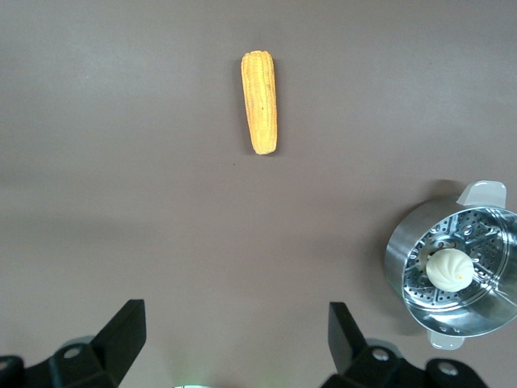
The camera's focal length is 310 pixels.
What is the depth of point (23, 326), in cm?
61.7
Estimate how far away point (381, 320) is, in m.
0.625
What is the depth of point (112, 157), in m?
0.538
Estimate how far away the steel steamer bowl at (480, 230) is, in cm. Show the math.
Actual span ≈ 25.5 cm
Opposite edges: (432, 200), (488, 332)
Apparent span = √((488 − 432)² + (332 − 200)²) = 143 px
Distance = focal length × actual span ÷ apparent span = 310 × 25.5 ÷ 143 = 55.3 cm
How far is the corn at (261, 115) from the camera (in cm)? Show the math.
Actual span ≈ 15.4 cm
Opposite edges: (255, 51), (266, 153)
Apparent span = √((266 − 255)² + (153 − 51)²) = 103 px
Distance = focal length × actual span ÷ apparent span = 310 × 15.4 ÷ 103 = 46.3 cm
